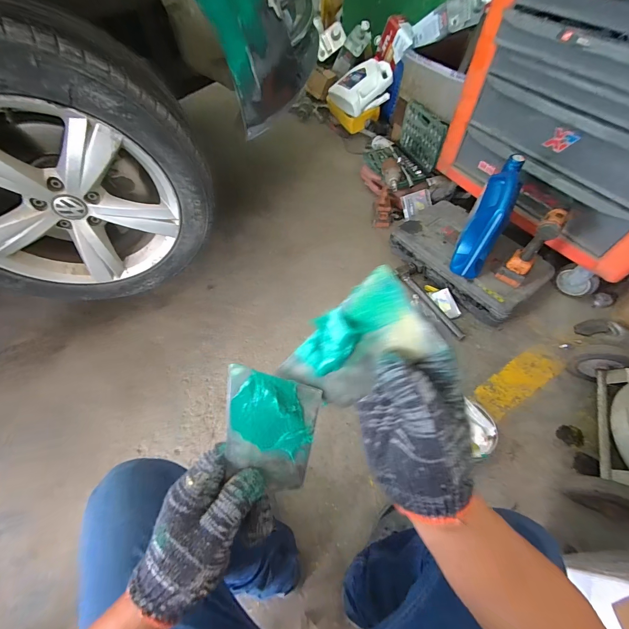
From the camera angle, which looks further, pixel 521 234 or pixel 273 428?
pixel 521 234

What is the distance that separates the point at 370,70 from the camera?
1460mm

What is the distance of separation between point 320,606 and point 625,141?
1.342m

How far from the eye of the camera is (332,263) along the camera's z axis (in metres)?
1.172

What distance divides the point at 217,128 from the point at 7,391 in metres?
1.105

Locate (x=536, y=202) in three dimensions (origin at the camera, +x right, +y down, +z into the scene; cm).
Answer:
(73.2, -36.7, 101.8)

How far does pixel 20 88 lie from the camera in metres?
0.472

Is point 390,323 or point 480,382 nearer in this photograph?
point 390,323

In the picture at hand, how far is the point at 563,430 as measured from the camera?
2.744 feet

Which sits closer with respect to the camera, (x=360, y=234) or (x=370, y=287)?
(x=370, y=287)

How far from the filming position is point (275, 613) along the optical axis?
0.629m

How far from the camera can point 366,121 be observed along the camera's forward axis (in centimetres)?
154.1

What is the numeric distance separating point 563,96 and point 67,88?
118.3 cm

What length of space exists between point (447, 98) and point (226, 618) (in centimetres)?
154.3

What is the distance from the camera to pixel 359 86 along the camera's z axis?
1438 mm

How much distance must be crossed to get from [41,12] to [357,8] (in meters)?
1.644

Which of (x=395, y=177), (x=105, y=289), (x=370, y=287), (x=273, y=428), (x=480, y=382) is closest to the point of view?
(x=370, y=287)

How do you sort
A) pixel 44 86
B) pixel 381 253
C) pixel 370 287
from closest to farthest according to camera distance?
1. pixel 370 287
2. pixel 44 86
3. pixel 381 253

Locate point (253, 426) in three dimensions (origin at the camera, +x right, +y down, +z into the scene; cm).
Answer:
(-5.1, 9.3, 24.7)

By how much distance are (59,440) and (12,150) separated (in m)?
0.639

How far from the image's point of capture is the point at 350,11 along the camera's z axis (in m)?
1.585

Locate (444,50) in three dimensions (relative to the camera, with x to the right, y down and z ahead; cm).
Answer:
(51.8, -104.9, 123.5)

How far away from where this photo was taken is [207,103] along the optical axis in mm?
1144
